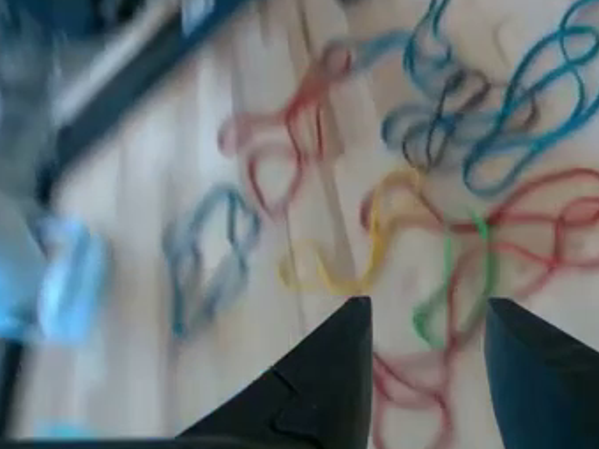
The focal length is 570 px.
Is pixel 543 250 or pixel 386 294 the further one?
pixel 386 294

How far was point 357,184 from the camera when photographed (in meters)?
0.362

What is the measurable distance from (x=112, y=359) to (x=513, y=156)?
0.360 m

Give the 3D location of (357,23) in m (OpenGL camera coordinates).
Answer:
(0.045, 0.153, -0.432)

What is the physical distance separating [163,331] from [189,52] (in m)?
0.318

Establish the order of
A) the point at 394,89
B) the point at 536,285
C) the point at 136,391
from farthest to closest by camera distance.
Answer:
the point at 136,391 > the point at 394,89 > the point at 536,285

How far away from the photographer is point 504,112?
0.301 metres

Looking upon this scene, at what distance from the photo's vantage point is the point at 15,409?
0.575 m

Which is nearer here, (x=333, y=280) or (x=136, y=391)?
(x=333, y=280)

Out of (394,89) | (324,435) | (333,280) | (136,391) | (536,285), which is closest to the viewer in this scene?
(324,435)

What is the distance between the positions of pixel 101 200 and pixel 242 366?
0.332 meters

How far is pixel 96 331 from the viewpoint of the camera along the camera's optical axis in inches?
20.63

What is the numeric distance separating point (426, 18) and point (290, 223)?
0.548 feet

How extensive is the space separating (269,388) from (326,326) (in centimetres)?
2.2

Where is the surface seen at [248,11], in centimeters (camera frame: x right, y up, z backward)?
(-4.8, 20.9, -57.1)

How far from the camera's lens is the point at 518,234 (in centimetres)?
26.6

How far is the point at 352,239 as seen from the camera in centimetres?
34.6

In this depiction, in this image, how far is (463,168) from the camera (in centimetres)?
30.6

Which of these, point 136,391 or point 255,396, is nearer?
point 255,396

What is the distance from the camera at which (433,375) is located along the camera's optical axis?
0.270 metres

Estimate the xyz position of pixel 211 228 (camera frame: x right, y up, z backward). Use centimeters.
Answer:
(-6.7, -0.3, -46.2)

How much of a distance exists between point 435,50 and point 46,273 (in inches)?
16.47

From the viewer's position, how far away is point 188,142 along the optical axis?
54.9 cm
